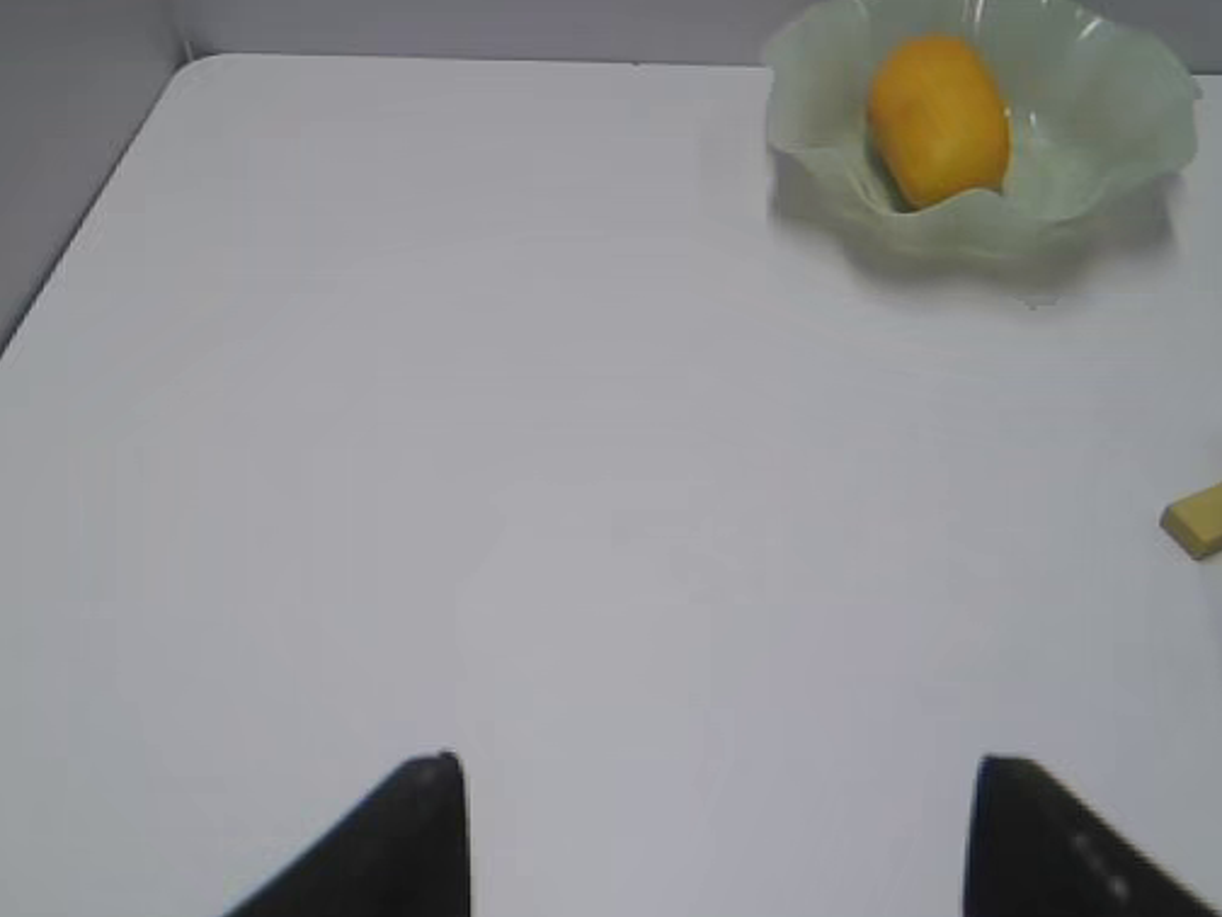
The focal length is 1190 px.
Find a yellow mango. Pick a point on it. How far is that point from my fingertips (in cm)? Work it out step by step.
Where the fingertips would meet: pixel (711, 837), depth ≈ 12.0 cm
Yellow mango: pixel (934, 103), depth ≈ 56.3 cm
Ahead = object depth - fingertip depth = 56.3 - 12.0 = 44.3 cm
Right of the fingertips ≈ 11.3 cm
Down from the fingertips ≈ -22.9 cm
Total distance = √(ahead² + right² + down²) = √(44.3² + 11.3² + (-22.9)²) = 51.1 cm
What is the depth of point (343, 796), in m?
0.380
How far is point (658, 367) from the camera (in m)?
0.515
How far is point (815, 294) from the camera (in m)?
0.549
